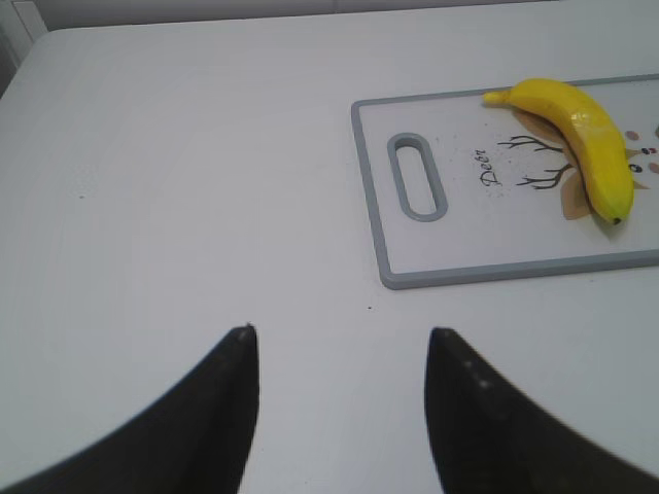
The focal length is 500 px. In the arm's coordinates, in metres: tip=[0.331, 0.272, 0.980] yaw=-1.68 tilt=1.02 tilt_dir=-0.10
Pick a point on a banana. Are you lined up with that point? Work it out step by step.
Banana: at (595, 141)
Spot straight below the gripper: below the image
Offset right in the image ≈ 0.218 m
Offset up in the image ≈ 0.283 m
Image right, in the arm's axes = (cos(yaw), sin(yaw)) = (cos(-1.68), sin(-1.68)) = (-0.109, -0.994)
Image up, in the arm's axes = (-sin(yaw), cos(yaw)) = (0.994, -0.109)
Move = offset right · image right + offset up · image up = 0.218 · (-0.109, -0.994) + 0.283 · (0.994, -0.109) = (0.258, -0.248) m
Target = tip + move = (0.331, 0.272) + (0.258, -0.248) = (0.589, 0.024) m
Length of the move = √(0.258² + (-0.248)²) = 0.358 m
Lined up (within 0.02 m)? 0.358 ≥ 0.02, so no
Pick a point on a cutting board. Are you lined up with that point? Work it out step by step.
Cutting board: at (475, 189)
Spot straight below the gripper: below the image
Offset right in the image ≈ 0.120 m
Offset up in the image ≈ 0.258 m
Image right, in the arm's axes = (cos(yaw), sin(yaw)) = (cos(-1.68), sin(-1.68)) = (-0.109, -0.994)
Image up, in the arm's axes = (-sin(yaw), cos(yaw)) = (0.994, -0.109)
Move = offset right · image right + offset up · image up = 0.120 · (-0.109, -0.994) + 0.258 · (0.994, -0.109) = (0.243, -0.147) m
Target = tip + move = (0.331, 0.272) + (0.243, -0.147) = (0.574, 0.125) m
Length of the move = √(0.243² + (-0.147)²) = 0.284 m
Lined up (within 0.02 m)? 0.284 ≥ 0.02, so no
